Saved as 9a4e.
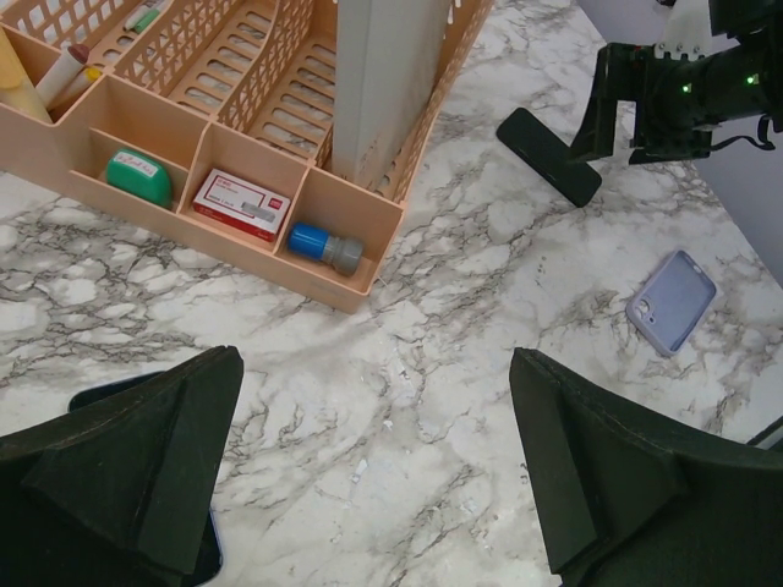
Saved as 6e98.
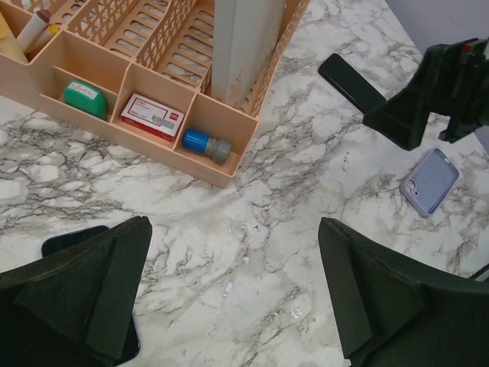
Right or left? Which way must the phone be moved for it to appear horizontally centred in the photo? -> Right.
